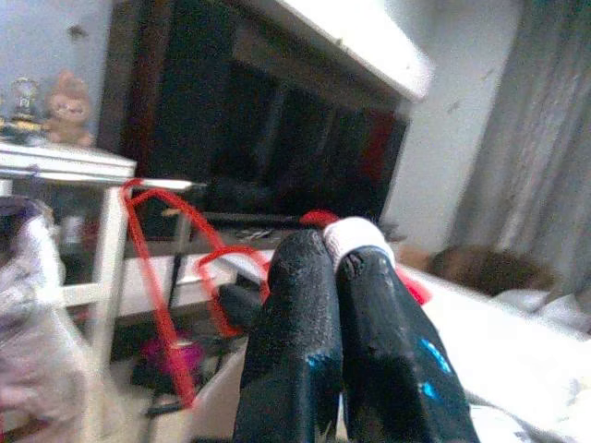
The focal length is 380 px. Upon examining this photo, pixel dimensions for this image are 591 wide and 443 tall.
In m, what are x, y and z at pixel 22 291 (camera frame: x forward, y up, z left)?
(0.488, -0.092, 0.363)

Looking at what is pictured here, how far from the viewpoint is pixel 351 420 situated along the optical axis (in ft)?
0.211

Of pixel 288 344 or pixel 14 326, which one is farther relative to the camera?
pixel 14 326

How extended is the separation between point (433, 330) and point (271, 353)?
0.096ft

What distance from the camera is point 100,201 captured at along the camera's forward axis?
1067 mm

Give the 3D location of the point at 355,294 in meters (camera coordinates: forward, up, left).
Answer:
(0.072, -0.014, -0.011)

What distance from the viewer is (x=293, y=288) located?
68 millimetres

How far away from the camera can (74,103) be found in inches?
46.67

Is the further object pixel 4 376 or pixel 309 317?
pixel 4 376

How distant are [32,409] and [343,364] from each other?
0.627 metres

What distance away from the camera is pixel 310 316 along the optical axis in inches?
2.50

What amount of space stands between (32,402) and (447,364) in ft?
2.089

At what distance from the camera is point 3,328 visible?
18.84 inches

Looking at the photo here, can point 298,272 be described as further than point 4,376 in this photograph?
No

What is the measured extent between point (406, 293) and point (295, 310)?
2.3cm

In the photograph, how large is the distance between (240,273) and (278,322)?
0.887 m

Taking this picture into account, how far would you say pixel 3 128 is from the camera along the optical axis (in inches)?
35.14

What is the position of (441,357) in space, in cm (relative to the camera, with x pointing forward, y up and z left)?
(6.3, -2.3, -2.4)

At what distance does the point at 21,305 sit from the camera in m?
0.482

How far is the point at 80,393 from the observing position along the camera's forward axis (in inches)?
21.23

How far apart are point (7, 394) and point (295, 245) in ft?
2.024
